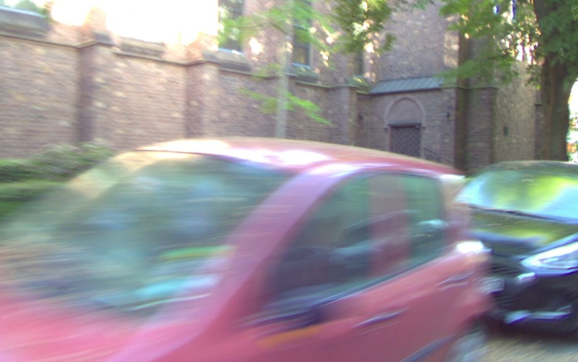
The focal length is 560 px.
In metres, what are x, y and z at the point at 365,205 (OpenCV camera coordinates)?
(0.39, 0.12, 3.13)

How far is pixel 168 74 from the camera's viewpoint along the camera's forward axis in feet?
70.9

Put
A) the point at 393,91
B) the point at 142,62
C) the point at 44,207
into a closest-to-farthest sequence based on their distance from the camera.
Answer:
the point at 44,207 → the point at 142,62 → the point at 393,91

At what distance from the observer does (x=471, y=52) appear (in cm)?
3023

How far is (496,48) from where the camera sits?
87.5ft

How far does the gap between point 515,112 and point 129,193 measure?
35159mm

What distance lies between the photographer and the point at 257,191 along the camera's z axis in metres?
2.56

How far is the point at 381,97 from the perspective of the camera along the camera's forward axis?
32.3 meters

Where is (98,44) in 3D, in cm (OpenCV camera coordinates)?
(-633, -437, 1785)

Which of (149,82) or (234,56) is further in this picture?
(234,56)

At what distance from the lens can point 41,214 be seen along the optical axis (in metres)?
2.71

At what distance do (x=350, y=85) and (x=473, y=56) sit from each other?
6.41 meters

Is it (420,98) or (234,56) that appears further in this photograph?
(420,98)

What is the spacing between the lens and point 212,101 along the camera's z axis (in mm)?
21900

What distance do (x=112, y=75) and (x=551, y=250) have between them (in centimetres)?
1722

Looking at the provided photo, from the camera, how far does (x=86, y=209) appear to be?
2.61m

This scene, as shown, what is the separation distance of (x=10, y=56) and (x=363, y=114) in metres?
19.7

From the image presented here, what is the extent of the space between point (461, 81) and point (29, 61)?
68.3ft

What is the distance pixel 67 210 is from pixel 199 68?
19.7 meters

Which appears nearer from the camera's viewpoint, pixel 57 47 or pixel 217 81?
pixel 57 47

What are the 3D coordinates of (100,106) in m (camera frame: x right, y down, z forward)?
(-6.29, -2.38, 18.04)

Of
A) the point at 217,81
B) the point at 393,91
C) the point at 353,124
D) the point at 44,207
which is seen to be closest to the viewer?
the point at 44,207

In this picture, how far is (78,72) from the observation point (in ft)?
60.9
